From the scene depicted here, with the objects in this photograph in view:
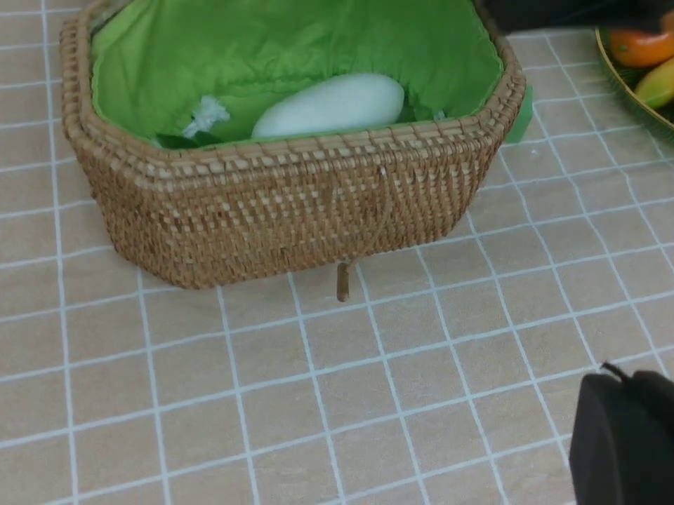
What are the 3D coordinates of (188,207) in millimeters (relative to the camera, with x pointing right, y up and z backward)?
(-77, 23, -336)

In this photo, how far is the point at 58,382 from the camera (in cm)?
39.9

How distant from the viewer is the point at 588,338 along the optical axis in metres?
0.448

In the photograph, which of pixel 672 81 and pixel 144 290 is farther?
pixel 672 81

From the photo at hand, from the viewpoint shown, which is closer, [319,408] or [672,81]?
[319,408]

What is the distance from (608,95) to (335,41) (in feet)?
0.935

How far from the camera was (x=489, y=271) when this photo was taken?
0.470m

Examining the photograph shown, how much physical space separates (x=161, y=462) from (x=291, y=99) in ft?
0.826

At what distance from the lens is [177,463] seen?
38.0 centimetres

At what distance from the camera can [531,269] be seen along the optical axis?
475mm

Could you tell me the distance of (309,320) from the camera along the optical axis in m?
0.435

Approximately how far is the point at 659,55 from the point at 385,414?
1.289 ft

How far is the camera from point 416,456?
1.289ft

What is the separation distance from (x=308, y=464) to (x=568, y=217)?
28.4 cm

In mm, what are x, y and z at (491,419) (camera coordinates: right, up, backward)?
(101, -110, -410)

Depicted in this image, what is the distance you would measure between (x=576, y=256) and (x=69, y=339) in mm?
366

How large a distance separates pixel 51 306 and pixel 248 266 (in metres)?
0.131

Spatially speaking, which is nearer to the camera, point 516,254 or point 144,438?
point 144,438

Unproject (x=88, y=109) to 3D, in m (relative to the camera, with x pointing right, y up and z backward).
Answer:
(-0.127, 0.073, -0.337)

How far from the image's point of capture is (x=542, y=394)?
1.386 feet

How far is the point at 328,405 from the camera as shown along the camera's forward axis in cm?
40.5
